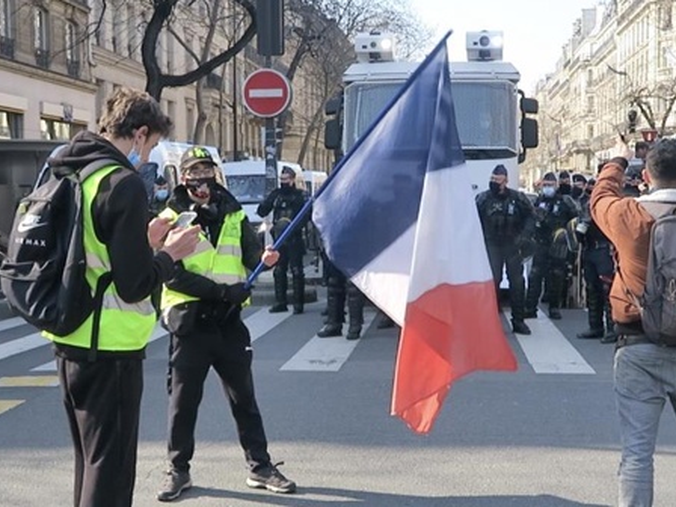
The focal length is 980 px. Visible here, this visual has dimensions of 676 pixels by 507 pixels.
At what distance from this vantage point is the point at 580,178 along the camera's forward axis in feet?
50.3

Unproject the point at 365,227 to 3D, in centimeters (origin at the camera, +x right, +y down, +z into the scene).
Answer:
(13, -12, 454)

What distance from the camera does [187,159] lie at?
17.9 ft

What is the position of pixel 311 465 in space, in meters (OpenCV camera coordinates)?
(-0.15, 1.25, 5.82)

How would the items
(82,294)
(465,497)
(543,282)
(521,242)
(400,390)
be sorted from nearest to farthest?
(82,294) → (400,390) → (465,497) → (521,242) → (543,282)

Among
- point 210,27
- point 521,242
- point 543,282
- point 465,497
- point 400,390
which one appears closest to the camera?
point 400,390

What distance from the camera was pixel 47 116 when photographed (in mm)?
34944

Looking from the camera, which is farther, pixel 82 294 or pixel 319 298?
pixel 319 298

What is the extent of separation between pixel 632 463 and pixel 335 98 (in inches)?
388

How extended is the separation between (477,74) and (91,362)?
1015 cm

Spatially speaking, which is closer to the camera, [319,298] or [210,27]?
[319,298]

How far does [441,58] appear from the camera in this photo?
176 inches

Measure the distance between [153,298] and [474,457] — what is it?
286 centimetres

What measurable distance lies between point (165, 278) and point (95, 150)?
52 centimetres

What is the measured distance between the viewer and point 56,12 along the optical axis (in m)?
35.7

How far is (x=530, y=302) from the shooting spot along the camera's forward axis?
40.9 feet

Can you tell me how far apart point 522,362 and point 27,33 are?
2856 cm

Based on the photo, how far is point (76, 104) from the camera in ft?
123

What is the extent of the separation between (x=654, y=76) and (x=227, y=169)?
6018cm

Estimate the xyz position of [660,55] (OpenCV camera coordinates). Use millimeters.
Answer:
(25118, -15491, 75445)

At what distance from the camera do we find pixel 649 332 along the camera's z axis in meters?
4.02

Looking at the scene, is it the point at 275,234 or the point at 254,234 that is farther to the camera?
the point at 275,234

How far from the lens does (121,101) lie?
12.2 feet
